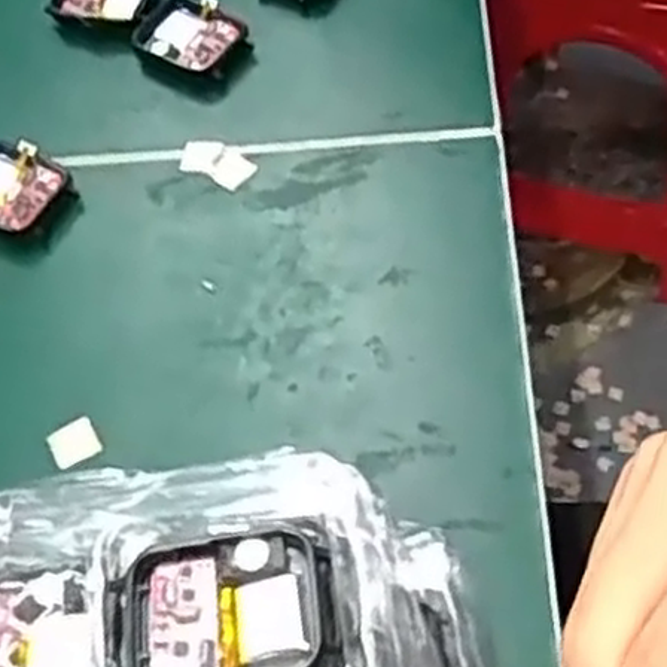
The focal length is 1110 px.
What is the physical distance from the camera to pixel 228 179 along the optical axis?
0.46m

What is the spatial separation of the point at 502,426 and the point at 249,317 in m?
0.10

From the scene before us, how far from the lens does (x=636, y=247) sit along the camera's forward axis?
1235 mm

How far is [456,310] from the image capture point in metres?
0.42

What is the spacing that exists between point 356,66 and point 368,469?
0.19 metres

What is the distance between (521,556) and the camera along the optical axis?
0.37 m

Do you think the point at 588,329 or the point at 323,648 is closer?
the point at 323,648

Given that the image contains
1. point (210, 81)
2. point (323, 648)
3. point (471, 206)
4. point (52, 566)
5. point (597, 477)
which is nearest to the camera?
point (323, 648)

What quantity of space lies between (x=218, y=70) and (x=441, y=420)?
194 mm

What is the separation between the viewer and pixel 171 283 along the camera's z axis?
437mm

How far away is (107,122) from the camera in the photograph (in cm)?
49.0

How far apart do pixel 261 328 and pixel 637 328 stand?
90.4 centimetres

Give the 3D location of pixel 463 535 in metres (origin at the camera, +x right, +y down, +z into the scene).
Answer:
(0.044, 0.068, 0.372)

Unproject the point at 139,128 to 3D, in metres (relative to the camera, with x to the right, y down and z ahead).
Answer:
(-0.082, -0.087, 0.485)

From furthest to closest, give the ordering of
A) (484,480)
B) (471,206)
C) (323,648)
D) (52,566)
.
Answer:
1. (471,206)
2. (484,480)
3. (52,566)
4. (323,648)

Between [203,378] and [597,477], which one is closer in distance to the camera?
[203,378]

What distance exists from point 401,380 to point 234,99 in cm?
15.7

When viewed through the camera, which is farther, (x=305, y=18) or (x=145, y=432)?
(x=305, y=18)

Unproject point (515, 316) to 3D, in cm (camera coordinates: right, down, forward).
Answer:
(6.9, -0.7, 41.5)

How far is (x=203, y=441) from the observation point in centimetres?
40.3

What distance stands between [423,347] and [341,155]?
96mm

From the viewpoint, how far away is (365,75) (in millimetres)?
485

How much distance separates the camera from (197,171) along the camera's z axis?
46.4cm
